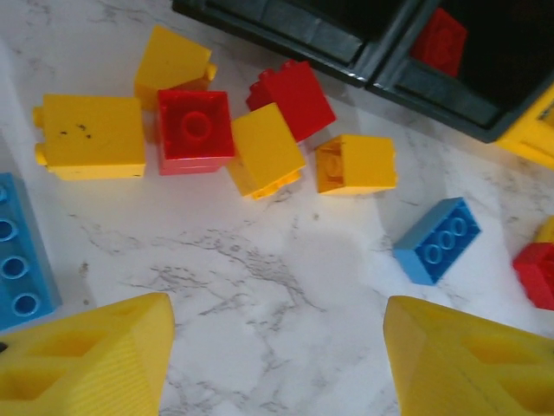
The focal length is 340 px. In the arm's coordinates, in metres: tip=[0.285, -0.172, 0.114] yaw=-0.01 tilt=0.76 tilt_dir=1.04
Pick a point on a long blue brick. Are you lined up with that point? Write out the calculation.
Long blue brick: at (22, 251)
Spot straight below the gripper: (199, 280)
Error right in the image ≈ -0.079 m
Error up in the image ≈ 0.014 m
Image right, in the arm's axes = (cos(yaw), sin(yaw)) = (cos(-0.01), sin(-0.01)) = (1.000, -0.010)
Image up, in the arm's axes = (-sin(yaw), cos(yaw)) = (0.010, 1.000)
Move = error right × image right + error up × image up = -0.079 × (1.000, -0.010) + 0.014 × (0.010, 1.000) = (-0.079, 0.015) m
Target = tip + move = (0.285, -0.172) + (-0.079, 0.015) = (0.206, -0.157) m
Distance to move = √((-0.079)² + 0.015²) = 0.080 m
Lined up (within 0.02 m)? 0.080 ≥ 0.02, so no
